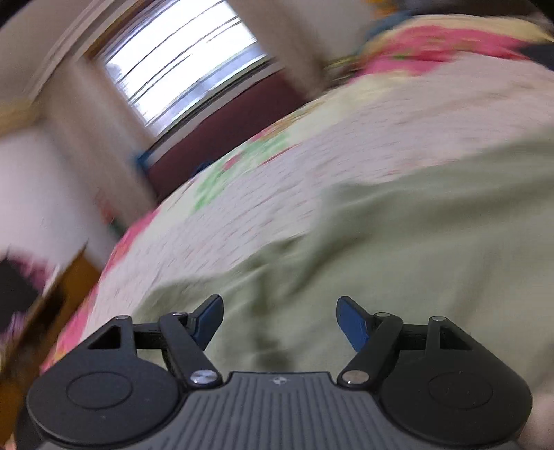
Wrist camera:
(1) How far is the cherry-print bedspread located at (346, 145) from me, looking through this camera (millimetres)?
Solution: 389 mm
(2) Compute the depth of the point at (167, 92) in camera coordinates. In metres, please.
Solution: 1.983 m
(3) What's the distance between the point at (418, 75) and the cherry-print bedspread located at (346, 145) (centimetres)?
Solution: 38.3 cm
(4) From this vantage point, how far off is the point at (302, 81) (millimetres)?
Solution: 1714 mm
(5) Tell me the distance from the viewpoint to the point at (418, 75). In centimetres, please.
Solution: 49.2 cm
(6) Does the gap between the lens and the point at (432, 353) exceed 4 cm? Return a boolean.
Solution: true
